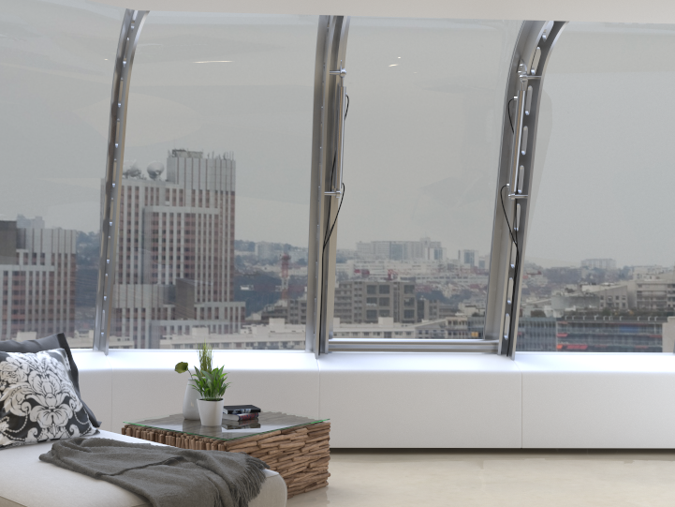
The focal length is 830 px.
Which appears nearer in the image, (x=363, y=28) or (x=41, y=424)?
(x=41, y=424)

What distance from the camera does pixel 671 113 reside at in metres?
6.59

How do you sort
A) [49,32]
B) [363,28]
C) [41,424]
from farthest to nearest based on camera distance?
[363,28]
[49,32]
[41,424]

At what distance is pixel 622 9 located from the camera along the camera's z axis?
5.00 metres

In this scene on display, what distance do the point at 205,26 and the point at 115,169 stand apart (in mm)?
1257

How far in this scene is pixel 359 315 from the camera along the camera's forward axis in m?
6.73

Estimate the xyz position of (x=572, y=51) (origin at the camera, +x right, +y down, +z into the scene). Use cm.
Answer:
(173, -149, 626)

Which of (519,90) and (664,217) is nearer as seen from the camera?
(519,90)

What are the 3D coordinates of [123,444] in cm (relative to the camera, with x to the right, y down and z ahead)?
(-100, 89, 382)

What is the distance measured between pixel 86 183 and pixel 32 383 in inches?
92.1

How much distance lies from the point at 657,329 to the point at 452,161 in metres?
2.26

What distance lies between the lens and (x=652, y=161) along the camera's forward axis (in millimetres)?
6670

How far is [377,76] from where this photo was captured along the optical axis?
246 inches

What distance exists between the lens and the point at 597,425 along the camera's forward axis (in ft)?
21.2

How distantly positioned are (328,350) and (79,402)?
2.59m

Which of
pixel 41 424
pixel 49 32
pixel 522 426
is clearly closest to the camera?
pixel 41 424

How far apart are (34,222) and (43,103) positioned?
34.2 inches

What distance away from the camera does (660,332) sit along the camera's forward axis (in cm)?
704

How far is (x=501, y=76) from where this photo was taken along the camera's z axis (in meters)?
6.34

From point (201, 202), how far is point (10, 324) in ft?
5.57

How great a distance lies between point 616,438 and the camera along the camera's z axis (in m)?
6.47

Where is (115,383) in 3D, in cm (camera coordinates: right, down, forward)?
(-164, 96, 606)
